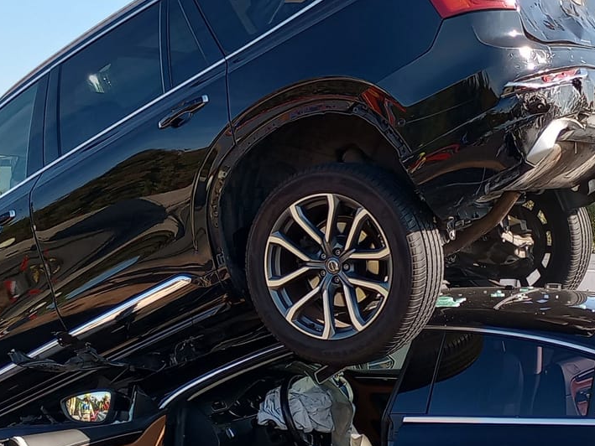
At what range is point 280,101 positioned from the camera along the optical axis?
448cm

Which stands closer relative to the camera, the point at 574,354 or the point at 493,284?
the point at 574,354

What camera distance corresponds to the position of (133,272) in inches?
188

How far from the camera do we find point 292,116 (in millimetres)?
4468

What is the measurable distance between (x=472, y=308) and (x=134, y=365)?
4.74 ft

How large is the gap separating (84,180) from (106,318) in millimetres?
571

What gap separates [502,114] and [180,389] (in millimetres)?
1833

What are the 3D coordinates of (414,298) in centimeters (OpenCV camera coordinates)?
(41, 26, 414)

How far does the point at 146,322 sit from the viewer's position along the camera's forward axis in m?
4.83

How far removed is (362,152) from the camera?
462 centimetres

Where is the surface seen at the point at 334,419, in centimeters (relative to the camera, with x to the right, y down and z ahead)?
(15, 82, 493)

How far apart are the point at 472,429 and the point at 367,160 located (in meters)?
1.10

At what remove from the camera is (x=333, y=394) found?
4930 millimetres

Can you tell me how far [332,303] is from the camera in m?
4.37

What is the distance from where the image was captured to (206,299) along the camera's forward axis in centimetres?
475

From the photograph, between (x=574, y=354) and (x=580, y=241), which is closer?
(x=574, y=354)

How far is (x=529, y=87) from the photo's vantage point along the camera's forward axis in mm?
4129

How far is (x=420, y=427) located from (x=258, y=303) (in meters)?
0.76

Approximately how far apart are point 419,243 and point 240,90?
37.4 inches

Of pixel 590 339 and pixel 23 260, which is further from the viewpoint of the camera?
pixel 23 260

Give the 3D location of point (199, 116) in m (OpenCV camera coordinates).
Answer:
(-0.38, -0.41, 4.66)
